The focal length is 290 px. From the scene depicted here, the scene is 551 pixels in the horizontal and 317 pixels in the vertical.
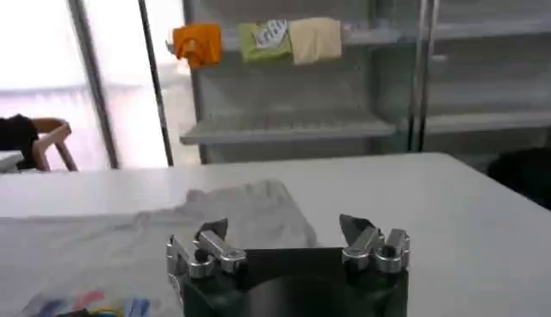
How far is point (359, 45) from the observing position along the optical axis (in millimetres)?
1119

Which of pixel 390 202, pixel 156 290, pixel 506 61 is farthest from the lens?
pixel 506 61

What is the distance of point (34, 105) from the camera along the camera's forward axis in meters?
1.828

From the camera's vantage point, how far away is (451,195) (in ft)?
1.535

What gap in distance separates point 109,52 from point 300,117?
123.3cm

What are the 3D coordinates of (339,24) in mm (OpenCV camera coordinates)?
(228, -522, 1065)

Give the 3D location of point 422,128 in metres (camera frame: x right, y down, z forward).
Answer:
(0.546, -0.134, 1.080)

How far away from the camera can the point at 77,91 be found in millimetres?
1781

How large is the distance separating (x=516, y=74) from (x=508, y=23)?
1.611 feet

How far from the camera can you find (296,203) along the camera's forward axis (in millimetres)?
472

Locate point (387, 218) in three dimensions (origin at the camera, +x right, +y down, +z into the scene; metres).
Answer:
(0.159, 0.079, 0.416)

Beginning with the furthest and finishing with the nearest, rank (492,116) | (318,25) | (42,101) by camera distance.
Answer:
(42,101), (492,116), (318,25)

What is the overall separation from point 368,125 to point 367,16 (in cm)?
59.4

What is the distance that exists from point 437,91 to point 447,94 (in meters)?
0.059

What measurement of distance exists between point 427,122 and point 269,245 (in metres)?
1.097

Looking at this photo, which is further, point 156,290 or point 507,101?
point 507,101

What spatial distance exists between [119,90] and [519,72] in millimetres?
2247

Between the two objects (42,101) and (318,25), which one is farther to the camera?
(42,101)

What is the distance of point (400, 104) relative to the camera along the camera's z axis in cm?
123.3

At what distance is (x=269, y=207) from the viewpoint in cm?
46.6

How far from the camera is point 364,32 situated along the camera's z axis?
1099 millimetres

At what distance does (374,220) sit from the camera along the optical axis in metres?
0.413

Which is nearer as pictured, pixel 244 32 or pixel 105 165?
pixel 244 32
